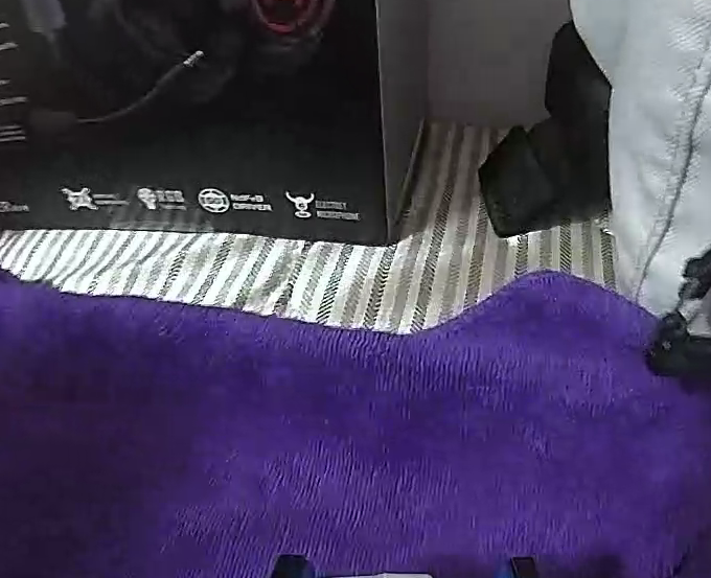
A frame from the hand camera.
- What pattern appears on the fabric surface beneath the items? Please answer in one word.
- Striped
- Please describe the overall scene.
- A plush purple cloth fills the foreground, lying over a light covering with darker lines. Behind it stands a black box printed with small white icons and a picture of a cable, while a white fabric item with black parts is on the right.
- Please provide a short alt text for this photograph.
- A purple fuzzy cloth lies in front of a black printed box and a white fabric item on a patterned covering.
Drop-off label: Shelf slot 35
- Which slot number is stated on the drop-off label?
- Shelf slot 35
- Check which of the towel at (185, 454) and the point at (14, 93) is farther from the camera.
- the point at (14, 93)
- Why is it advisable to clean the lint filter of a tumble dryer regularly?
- Removing the lint keeps air flowing properly and reduces the risk of fire.
